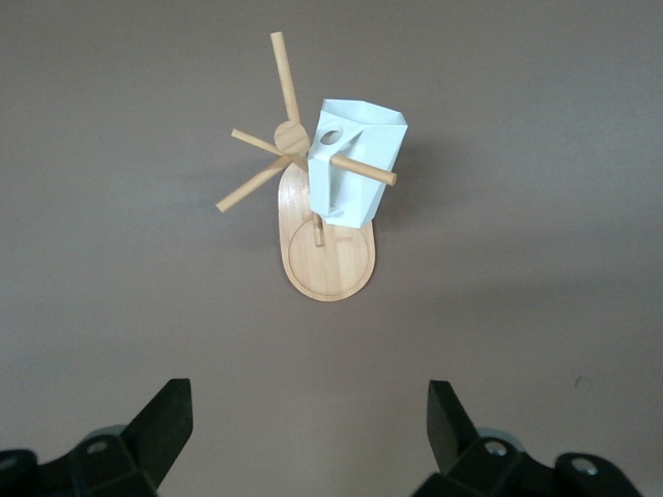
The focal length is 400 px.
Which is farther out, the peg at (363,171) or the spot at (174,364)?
the spot at (174,364)

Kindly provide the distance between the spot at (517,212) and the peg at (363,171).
36.3 centimetres

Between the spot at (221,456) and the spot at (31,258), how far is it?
43.3 centimetres

